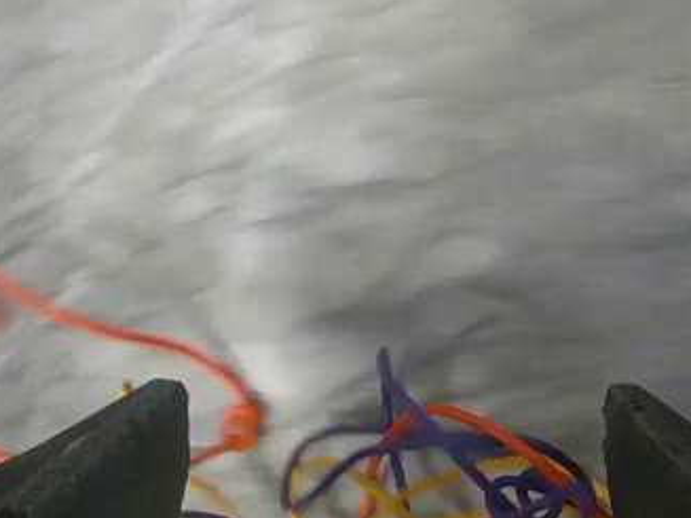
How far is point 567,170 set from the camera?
0.146 metres

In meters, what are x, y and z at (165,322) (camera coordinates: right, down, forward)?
(-0.035, 0.012, 0.183)

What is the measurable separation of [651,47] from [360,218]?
56 mm

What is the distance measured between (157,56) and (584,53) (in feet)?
0.247

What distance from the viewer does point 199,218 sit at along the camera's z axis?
0.173 m

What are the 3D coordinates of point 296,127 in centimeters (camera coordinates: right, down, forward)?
(-0.8, -2.3, 16.1)

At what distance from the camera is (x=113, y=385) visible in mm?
192

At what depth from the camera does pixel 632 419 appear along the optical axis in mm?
120

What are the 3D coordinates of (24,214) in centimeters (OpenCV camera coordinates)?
(-6.3, -0.9, 18.8)

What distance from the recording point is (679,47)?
0.135m

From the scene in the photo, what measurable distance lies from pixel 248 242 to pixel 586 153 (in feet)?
0.209

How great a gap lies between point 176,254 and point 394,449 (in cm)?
5.5

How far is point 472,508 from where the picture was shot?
16.8cm

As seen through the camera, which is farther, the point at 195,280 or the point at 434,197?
the point at 195,280

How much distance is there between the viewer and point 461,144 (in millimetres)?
152

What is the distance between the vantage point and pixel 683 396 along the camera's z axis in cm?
14.9

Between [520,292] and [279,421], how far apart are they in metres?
0.055

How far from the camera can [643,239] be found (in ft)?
0.474

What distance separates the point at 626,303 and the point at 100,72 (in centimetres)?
10.3
